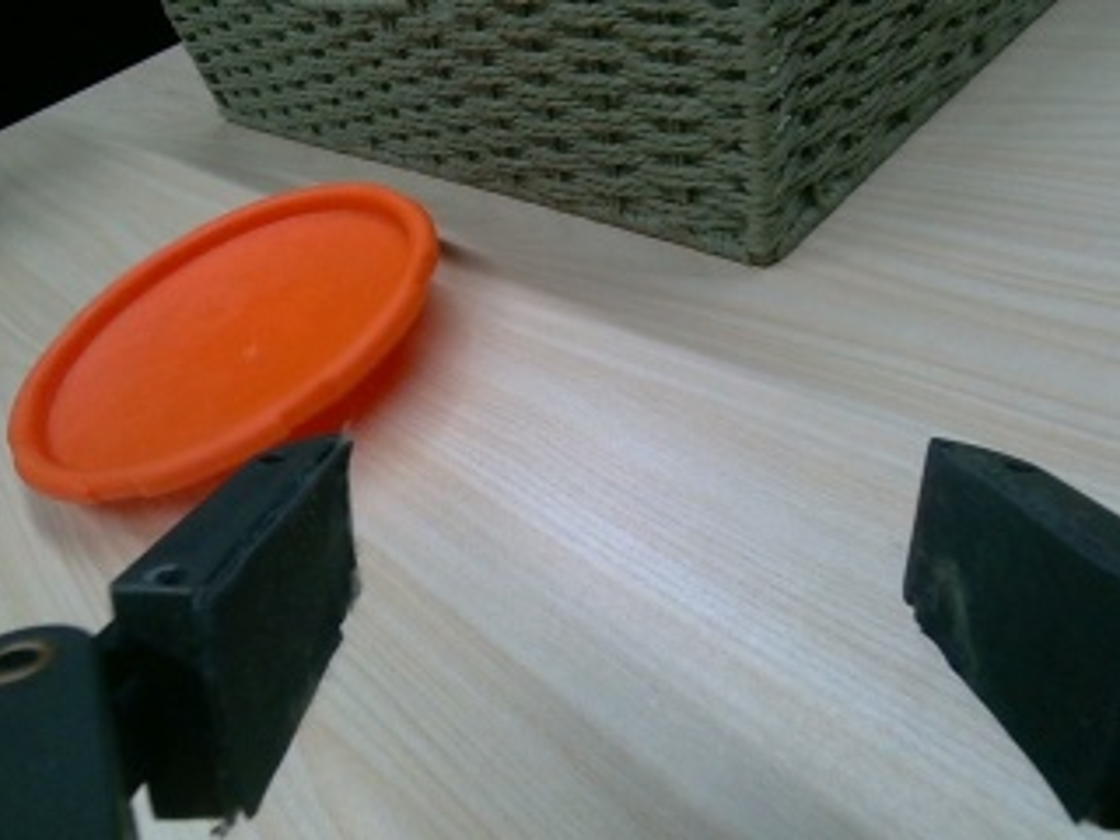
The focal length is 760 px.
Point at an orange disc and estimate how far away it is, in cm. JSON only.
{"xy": [250, 323], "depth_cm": 26.9}
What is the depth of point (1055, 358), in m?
0.180
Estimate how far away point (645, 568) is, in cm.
16.8
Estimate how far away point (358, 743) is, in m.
0.156
